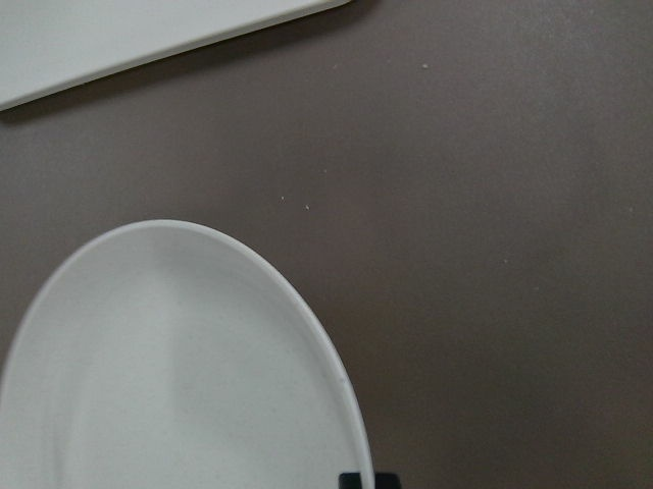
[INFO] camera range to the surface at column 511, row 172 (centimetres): 20.7
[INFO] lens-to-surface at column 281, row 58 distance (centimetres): 25.4
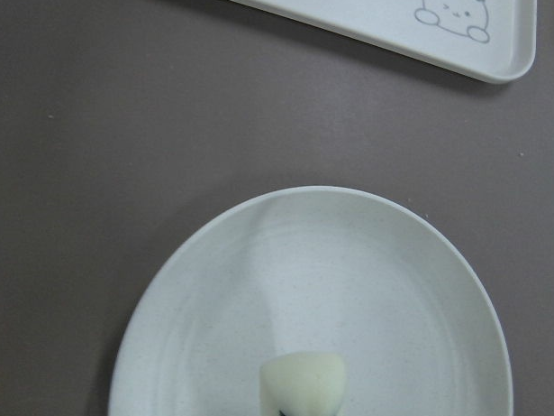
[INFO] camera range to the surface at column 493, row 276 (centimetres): 23.0
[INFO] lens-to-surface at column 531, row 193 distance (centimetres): 24.6
